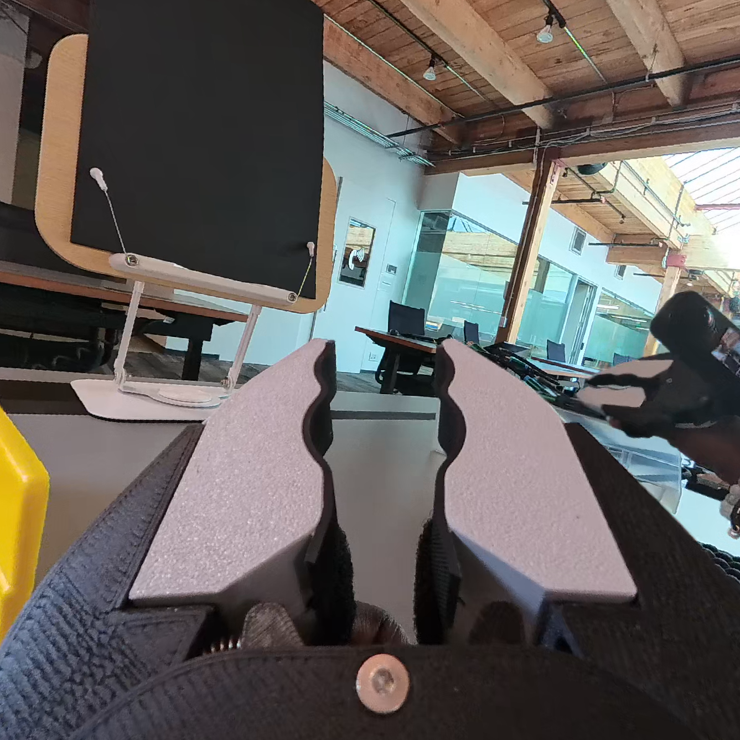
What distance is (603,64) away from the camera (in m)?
3.946

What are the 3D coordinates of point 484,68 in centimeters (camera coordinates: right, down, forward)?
(101.1, -266.0, 394.7)

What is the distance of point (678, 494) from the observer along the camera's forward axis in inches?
21.78

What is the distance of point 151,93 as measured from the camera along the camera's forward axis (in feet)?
1.636

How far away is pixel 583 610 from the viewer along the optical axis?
0.059m

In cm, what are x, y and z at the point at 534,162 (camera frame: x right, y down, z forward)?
(183.2, -230.6, 492.7)

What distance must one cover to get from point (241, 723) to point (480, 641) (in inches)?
1.14

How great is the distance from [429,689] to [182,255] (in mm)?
533

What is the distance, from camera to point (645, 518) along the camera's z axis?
70 millimetres

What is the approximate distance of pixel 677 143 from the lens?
3881 mm

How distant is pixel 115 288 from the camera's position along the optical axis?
1677 mm

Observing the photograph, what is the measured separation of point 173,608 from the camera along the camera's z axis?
2.43 inches

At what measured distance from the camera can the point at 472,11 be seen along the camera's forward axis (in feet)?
12.068

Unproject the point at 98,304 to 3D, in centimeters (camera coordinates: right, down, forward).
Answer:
(-105.5, -25.5, 178.3)

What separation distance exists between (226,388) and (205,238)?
0.734 feet
